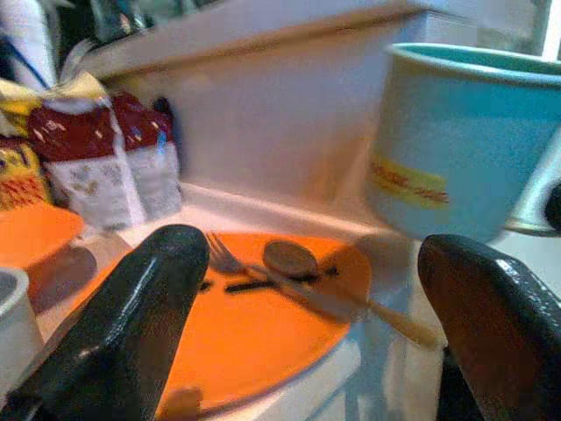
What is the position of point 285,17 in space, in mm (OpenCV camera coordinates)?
(1, -163, 295)

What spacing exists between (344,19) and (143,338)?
276mm

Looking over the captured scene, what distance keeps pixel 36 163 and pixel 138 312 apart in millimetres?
436

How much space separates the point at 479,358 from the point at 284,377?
13.9cm

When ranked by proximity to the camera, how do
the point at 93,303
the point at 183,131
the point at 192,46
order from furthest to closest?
the point at 183,131 > the point at 192,46 > the point at 93,303

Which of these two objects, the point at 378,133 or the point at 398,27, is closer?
the point at 378,133

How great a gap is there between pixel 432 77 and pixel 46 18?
2.361ft

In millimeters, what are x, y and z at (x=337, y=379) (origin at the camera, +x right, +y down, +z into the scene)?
(36, 114, 241)

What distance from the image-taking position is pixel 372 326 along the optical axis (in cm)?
26.5

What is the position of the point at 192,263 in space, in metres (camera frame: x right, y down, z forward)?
(-0.023, 0.013, 0.088)

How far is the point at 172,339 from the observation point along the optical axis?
0.079m

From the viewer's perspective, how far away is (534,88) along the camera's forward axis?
145 millimetres

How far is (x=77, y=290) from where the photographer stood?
31.0 cm

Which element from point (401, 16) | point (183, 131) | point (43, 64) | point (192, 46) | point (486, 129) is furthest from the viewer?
point (43, 64)

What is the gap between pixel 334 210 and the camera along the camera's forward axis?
14.03 inches

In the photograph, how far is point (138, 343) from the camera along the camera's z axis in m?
0.063

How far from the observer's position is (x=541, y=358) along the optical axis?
6.0 cm

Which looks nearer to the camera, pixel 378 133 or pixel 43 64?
pixel 378 133

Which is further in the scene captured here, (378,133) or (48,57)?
(48,57)

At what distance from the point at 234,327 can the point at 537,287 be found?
0.683ft

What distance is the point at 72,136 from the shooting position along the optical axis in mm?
416

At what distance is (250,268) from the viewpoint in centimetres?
31.9

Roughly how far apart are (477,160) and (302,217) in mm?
219
